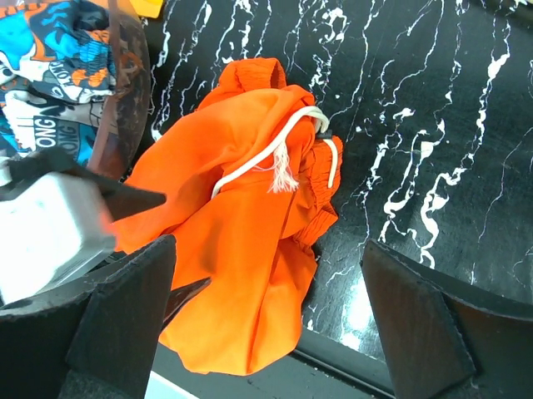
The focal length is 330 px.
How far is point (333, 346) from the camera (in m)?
0.409
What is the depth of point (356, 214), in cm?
39.5
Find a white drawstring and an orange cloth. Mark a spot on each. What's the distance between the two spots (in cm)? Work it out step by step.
White drawstring: pixel (284, 182), depth ~ 26.4 cm
Orange cloth: pixel (248, 237), depth ~ 28.0 cm
Gap across the image ~ 5.5 cm
Depth gap = 28.0 - 26.4 = 1.6 cm
Straight-line distance = sqrt(gap across the image**2 + depth gap**2) = sqrt(5.5**2 + 1.6**2) = 5.7 cm
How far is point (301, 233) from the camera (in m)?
0.362
